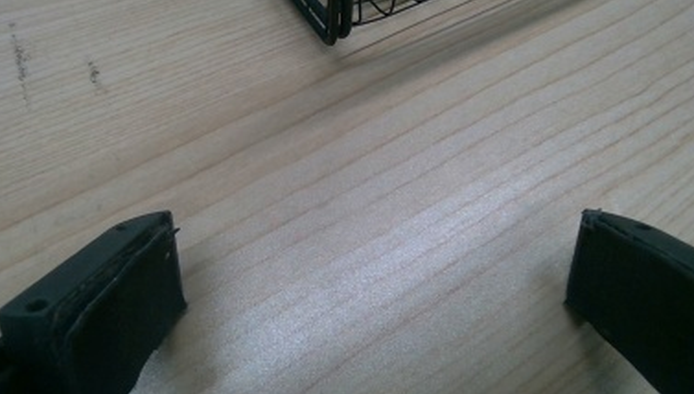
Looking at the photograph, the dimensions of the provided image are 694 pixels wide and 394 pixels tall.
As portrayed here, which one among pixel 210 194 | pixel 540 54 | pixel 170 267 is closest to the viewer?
pixel 170 267

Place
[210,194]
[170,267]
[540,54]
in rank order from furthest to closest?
[540,54] > [210,194] > [170,267]

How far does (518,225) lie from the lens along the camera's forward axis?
106mm

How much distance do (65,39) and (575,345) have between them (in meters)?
0.178

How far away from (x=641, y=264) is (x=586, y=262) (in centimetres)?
1.2

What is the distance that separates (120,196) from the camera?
0.353ft

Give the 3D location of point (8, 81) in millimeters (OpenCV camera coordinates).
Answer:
(-110, -37, 125)

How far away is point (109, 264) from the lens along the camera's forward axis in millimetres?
62

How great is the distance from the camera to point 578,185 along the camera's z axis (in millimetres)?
112

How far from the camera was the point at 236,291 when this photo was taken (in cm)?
9.7

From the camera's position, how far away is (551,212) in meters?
0.108

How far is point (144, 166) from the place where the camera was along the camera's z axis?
0.112m

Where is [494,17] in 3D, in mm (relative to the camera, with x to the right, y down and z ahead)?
(51, -63, 143)

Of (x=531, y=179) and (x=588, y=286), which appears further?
(x=531, y=179)

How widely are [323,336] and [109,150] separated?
3.22 inches

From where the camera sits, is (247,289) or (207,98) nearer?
(247,289)

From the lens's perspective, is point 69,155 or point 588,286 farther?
point 69,155

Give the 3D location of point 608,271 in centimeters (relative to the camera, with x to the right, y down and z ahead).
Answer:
(5.0, 1.4, 7.8)

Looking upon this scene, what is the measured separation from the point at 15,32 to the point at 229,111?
0.086 m

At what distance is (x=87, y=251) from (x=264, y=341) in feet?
0.143

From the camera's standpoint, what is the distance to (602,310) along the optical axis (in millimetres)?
81

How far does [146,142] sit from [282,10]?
0.068 meters

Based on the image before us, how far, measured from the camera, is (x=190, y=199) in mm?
108
